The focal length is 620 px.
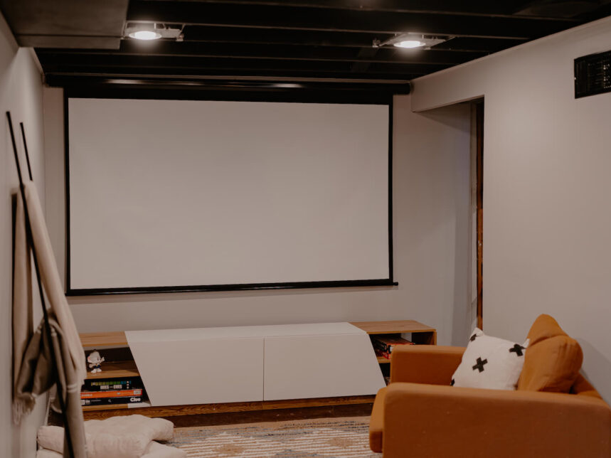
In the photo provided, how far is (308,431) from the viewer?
157 inches

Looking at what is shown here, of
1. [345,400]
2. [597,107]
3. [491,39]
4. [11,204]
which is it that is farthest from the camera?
[345,400]

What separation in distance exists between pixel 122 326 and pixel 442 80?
9.53 feet

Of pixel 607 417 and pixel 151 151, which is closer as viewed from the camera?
pixel 607 417

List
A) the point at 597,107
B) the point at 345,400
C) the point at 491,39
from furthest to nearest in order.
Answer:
the point at 345,400, the point at 491,39, the point at 597,107

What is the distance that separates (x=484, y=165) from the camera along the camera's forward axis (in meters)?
3.94

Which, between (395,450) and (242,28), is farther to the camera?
(242,28)

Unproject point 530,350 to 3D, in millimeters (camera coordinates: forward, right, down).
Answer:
(2931, 1062, 573)

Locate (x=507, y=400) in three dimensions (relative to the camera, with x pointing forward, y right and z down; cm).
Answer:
(264, 86, 73)

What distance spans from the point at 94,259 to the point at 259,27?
215 cm

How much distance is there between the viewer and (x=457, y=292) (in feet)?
16.5

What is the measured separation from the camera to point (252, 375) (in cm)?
422

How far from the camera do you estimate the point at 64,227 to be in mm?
4372

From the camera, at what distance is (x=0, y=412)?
84.7 inches

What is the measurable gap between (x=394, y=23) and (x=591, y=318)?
1.84 meters

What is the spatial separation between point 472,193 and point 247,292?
1.97 m

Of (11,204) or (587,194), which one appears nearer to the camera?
(11,204)

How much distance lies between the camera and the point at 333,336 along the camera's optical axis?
4.34m

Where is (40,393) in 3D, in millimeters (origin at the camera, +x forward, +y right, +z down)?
(2406, -1032, 642)

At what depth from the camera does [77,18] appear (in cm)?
221

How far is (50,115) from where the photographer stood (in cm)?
434

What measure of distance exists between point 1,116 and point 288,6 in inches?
59.8

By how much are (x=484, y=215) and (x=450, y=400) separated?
1628 mm
